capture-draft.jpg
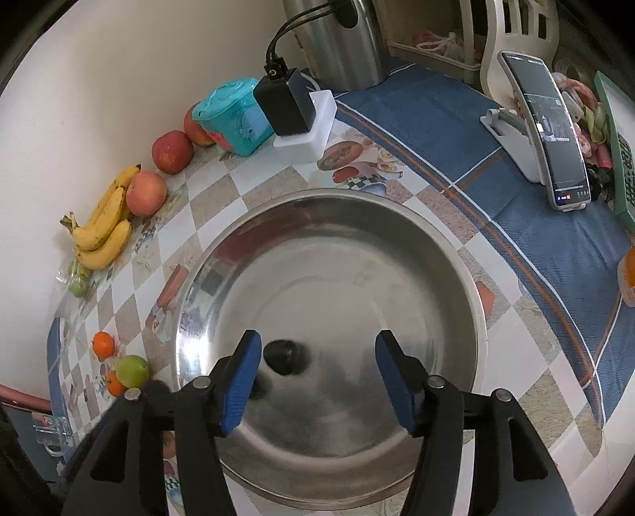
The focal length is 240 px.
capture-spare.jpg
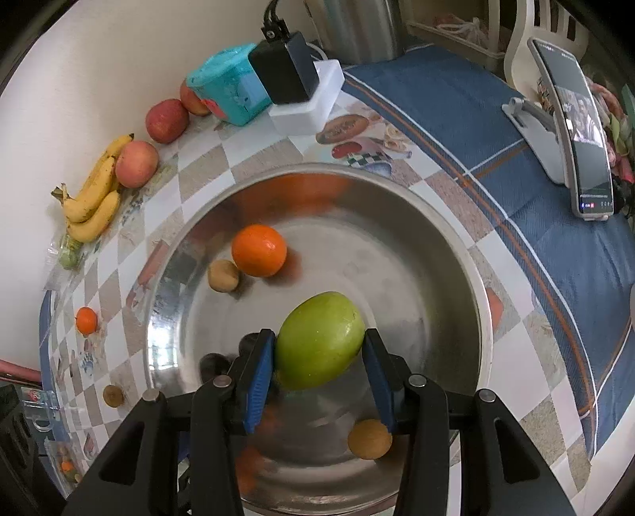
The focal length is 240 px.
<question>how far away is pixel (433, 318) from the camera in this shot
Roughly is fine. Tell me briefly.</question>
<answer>The distance from the camera to pixel (433, 318) is 13 cm.</answer>
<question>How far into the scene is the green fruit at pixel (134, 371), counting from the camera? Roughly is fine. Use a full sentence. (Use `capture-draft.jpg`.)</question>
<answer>The estimated depth of the green fruit at pixel (134, 371) from the camera is 19 cm.</answer>
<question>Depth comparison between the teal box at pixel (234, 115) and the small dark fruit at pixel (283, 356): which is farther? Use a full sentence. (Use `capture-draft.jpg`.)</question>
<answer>Comparing how far the teal box at pixel (234, 115) and the small dark fruit at pixel (283, 356) are from the camera, the farther is the teal box.</answer>
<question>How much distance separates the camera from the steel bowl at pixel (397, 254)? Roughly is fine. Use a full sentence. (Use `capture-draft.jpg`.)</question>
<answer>From where the picture was taken, the steel bowl at pixel (397, 254) is about 17 cm away.</answer>
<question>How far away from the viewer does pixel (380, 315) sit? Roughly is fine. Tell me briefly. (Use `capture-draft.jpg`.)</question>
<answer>From the lens, pixel (380, 315) is about 17 cm away.</answer>
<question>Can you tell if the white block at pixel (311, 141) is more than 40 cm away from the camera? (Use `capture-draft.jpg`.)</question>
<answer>no</answer>
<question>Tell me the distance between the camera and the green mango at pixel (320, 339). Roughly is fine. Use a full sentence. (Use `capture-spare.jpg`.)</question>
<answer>Along the camera's viewing axis, the green mango at pixel (320, 339) is 11 cm out.</answer>
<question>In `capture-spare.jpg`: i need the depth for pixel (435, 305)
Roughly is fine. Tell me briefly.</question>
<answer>The depth of pixel (435, 305) is 13 cm.</answer>
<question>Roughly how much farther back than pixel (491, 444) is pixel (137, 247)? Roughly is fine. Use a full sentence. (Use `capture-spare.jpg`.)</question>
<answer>With pixel (491, 444) set to zero depth, pixel (137, 247) sits at 20 cm.</answer>
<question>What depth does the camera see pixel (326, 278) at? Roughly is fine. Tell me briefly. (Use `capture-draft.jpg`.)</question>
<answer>Pixel (326, 278) is at a depth of 19 cm.</answer>
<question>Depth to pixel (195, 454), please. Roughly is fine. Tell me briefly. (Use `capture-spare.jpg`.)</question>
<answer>Pixel (195, 454) lies at roughly 4 cm from the camera.</answer>
